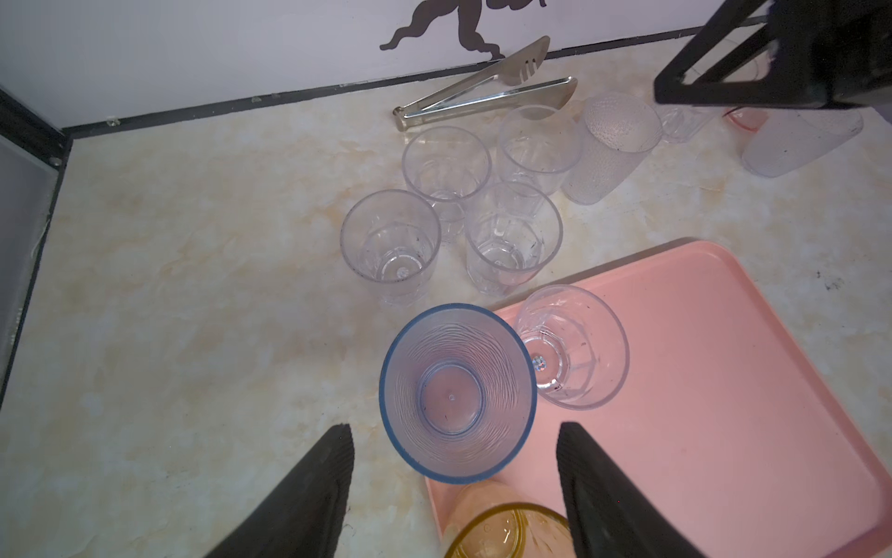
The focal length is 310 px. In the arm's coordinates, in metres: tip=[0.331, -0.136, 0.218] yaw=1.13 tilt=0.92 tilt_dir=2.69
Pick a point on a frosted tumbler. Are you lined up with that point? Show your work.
Frosted tumbler: pixel (620, 126)
Spot straight below the gripper: (447, 435)
Gap right in the picture ~ 0.180 m
Gap up in the picture ~ 0.265 m
Picture right, in the arm's axes = (cos(yaw), sin(yaw)) = (cos(1.13), sin(1.13)) = (0.427, 0.904)
Picture up, in the arm's axes = (-sin(yaw), cos(yaw)) = (-0.904, 0.427)
Move = gap right * picture right + gap up * picture up = 0.180 * (0.427, 0.904) + 0.265 * (-0.904, 0.427) = (-0.163, 0.276) m
New position = tip + move = (0.331, -0.136) + (-0.163, 0.276) = (0.168, 0.140) m
Distance to move = sqrt((-0.163)**2 + 0.276**2) = 0.321 m
Lined up (within 0.02 m)? 0.321 >= 0.02, so no
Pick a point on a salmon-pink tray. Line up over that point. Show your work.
Salmon-pink tray: pixel (723, 427)
Spot straight below the gripper: (447, 435)
Gap right in the picture ~ 0.254 m
Gap up in the picture ~ 0.003 m
Picture right, in the arm's axes = (cos(yaw), sin(yaw)) = (cos(1.13), sin(1.13)) = (0.427, 0.904)
Picture up, in the arm's axes = (-sin(yaw), cos(yaw)) = (-0.904, 0.427)
Move = gap right * picture right + gap up * picture up = 0.254 * (0.427, 0.904) + 0.003 * (-0.904, 0.427) = (0.106, 0.231) m
New position = tip + move = (0.331, -0.136) + (0.106, 0.231) = (0.437, 0.095) m
Distance to move = sqrt(0.106**2 + 0.231**2) = 0.254 m
Lined up already (within 0.02 m)? 0.254 >= 0.02, so no
